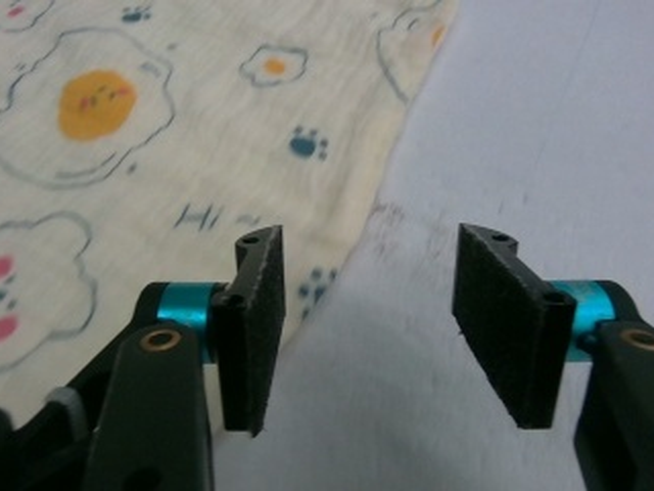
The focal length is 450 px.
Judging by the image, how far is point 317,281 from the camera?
0.450 ft

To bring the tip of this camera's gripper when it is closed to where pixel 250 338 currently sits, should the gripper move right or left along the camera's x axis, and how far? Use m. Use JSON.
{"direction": "left", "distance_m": 0.021}

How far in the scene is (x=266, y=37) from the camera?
8.02 inches

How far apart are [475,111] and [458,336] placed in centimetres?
9.5

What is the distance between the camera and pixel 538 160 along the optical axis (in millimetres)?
161

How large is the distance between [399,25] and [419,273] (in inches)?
5.14

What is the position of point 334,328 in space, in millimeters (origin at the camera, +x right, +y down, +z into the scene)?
(2, 24, 129)

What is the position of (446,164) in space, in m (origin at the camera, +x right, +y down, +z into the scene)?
(0.043, -0.029, 0.161)

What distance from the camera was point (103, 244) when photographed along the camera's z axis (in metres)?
0.146

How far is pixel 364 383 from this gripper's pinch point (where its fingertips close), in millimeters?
32

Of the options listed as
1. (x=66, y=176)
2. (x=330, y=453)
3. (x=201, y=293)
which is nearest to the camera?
(x=201, y=293)

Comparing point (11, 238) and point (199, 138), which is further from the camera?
point (199, 138)

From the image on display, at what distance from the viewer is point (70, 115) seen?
0.179m

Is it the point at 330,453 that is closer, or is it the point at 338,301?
the point at 330,453

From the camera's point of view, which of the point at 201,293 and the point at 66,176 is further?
the point at 66,176

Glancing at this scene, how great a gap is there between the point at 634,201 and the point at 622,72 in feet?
0.230

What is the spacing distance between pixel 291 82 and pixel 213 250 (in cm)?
8.5

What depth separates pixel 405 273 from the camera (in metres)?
0.138

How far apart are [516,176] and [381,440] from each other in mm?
101

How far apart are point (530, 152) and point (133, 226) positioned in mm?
144

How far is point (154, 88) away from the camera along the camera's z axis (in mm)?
187

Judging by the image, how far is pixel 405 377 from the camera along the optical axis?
0.121m

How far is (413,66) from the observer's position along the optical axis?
19.0 cm

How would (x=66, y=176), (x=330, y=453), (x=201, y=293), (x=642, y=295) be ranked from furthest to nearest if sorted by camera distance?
(x=66, y=176) > (x=642, y=295) > (x=330, y=453) > (x=201, y=293)

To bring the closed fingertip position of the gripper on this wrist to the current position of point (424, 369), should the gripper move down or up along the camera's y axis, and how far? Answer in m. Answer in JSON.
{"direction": "down", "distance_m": 0.028}

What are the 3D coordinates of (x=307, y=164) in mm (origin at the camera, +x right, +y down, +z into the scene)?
(-7, -29, 162)

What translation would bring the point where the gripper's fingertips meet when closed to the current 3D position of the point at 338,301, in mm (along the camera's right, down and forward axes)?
(-5, 10, 21)
